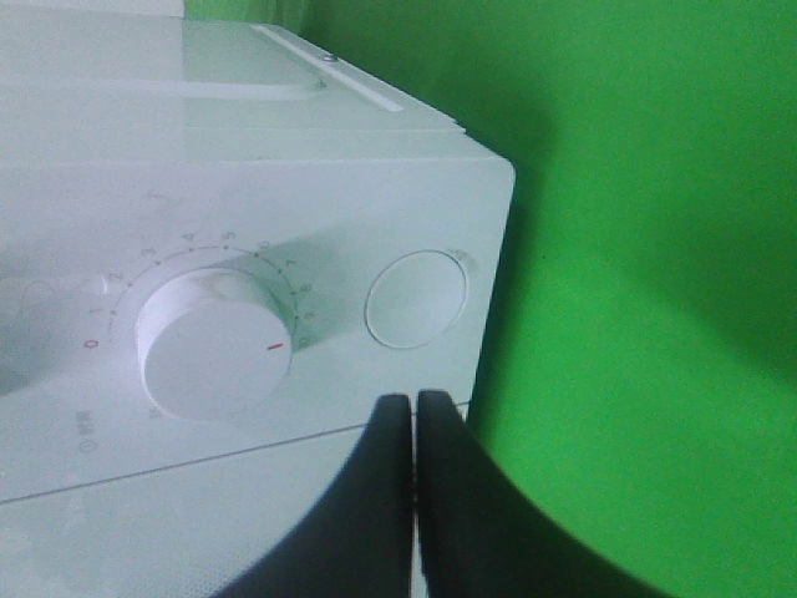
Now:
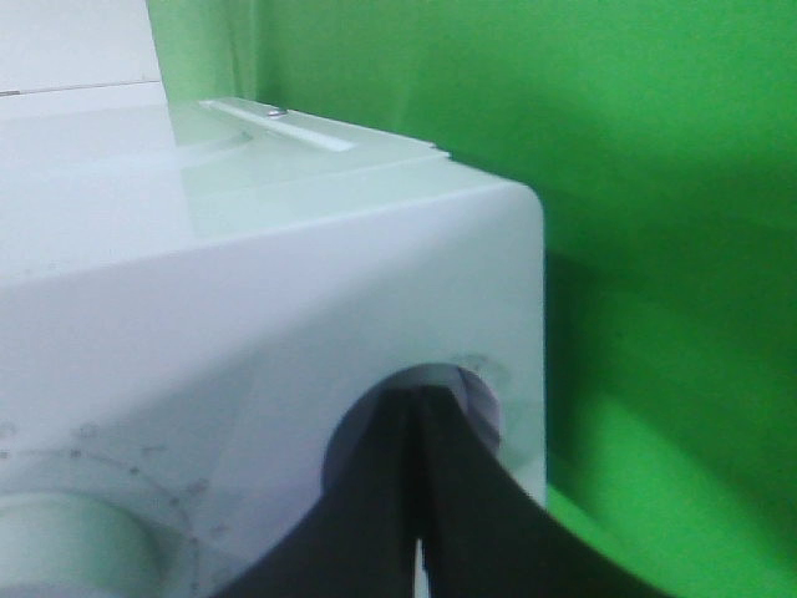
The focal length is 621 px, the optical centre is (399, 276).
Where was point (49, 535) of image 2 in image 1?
[247, 290]
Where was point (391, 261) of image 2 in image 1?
[430, 188]
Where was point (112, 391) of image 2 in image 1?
[281, 227]
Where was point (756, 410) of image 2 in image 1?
[599, 302]
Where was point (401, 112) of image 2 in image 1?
[430, 84]
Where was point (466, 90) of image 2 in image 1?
[481, 86]
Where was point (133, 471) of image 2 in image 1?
[279, 271]
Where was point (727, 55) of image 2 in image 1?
[624, 118]
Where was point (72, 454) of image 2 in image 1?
[255, 255]
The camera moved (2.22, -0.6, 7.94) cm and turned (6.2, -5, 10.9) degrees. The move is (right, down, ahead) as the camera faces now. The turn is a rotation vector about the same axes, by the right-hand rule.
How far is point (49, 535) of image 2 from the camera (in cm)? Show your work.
Same point in image 1: (247, 290)
Lens distortion: small
Without the rotation = (247, 290) rotated by (-6.2, 5, -10.9) degrees = (313, 380)
Disparity in x = 313 − 49 = 264 px
Pixels from centre = 313 − 399 = -86 px
Depth = (focal length × move right − pixels from centre × move ahead) ÷ disparity = (621 × 2.22 − (-86) × 7.94) ÷ 264 = (1378.62 − (-682.84)) ÷ 264 = 2061.46 ÷ 264 = 7.8 cm
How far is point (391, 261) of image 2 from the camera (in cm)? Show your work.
Same point in image 1: (430, 188)
Lens distortion: small
Without the rotation = (430, 188) rotated by (-6.2, 5, -10.9) degrees = (473, 246)
Disparity in x = 473 − 391 = 82 px
Pixels from centre = 473 − 399 = 74 px
Depth = (focal length × move right − pixels from centre × move ahead) ÷ disparity = (621 × 2.22 − 74 × 7.94) ÷ 82 = (1378.62 − 587.56) ÷ 82 = 791.06 ÷ 82 = 9.6 cm
